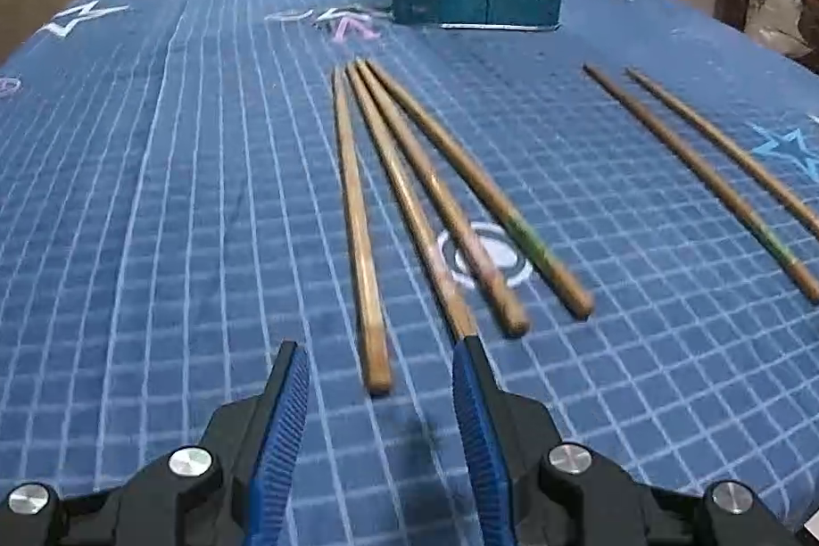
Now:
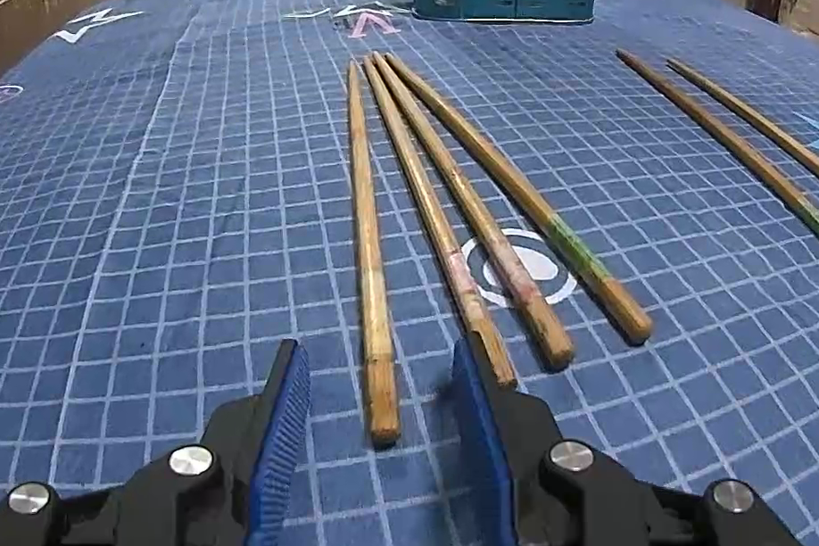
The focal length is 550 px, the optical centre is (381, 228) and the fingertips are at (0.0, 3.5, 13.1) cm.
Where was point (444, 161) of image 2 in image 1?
[422, 163]
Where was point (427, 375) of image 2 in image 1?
[411, 343]
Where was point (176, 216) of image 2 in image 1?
[188, 209]
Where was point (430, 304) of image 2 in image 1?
[412, 285]
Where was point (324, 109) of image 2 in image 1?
[312, 112]
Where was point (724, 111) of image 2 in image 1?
[676, 118]
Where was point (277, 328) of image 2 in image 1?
[287, 306]
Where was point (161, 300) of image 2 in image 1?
[183, 282]
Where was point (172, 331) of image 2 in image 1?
[197, 308]
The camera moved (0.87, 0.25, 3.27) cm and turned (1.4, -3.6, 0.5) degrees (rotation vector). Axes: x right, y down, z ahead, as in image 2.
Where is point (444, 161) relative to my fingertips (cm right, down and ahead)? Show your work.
Same point in image 1: (422, 163)
Lens distortion: small
With the camera's turn undone = (422, 163) rotated by (-1.4, 3.6, -0.5) degrees = (456, 176)
Parallax in y = 176 − 161 = 15 px
Pixels from centre = 176 − 228 = -52 px
Depth = (focal length × move down − pixels from centre × move ahead) ÷ parallax = (550 × 0.25 − (-52) × 3.27) ÷ 15 = (137.5 − (-170.04)) ÷ 15 = 307.54 ÷ 15 = 20.5 cm
Right of the camera = (x − centre x) × depth ÷ focal length = (444 − 381) × 20.5 ÷ 550 = 2.3 cm
Down from the camera = (y − centre y) × depth ÷ focal length = (161 − 228) × 20.5 ÷ 550 = -2.5 cm
From the fingertips = (right, down, depth) − fingertips = (2.3, -2.5, 20.5) − (0.0, 3.5, 13.1) = (2.3, -6.0, 7.4) cm
Between the fingers? no
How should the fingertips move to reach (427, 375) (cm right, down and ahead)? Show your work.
Same point in image 1: (411, 343)
Lens distortion: small
With the camera's turn undone = (411, 343) rotated by (-1.4, 3.6, -0.5) degrees = (447, 357)
Parallax in x = 447 − 427 = 20 px
Pixels from centre = 447 − 381 = 66 px
Depth = (focal length × move right − pixels from centre × move ahead) ÷ parallax = (550 × 0.87 − 66 × 3.27) ÷ 20 = (478.5 − 215.82) ÷ 20 = 262.68 ÷ 20 = 13.1 cm
Right of the camera = (x − centre x) × depth ÷ focal length = (427 − 381) × 13.1 ÷ 550 = 1.1 cm
Down from the camera = (y − centre y) × depth ÷ focal length = (375 − 228) × 13.1 ÷ 550 = 3.5 cm
From the fingertips = (right, down, depth) − fingertips = (1.1, 3.5, 13.1) − (0.0, 3.5, 13.1) = (1.1, 0.0, 0.0) cm
Between the fingers? yes
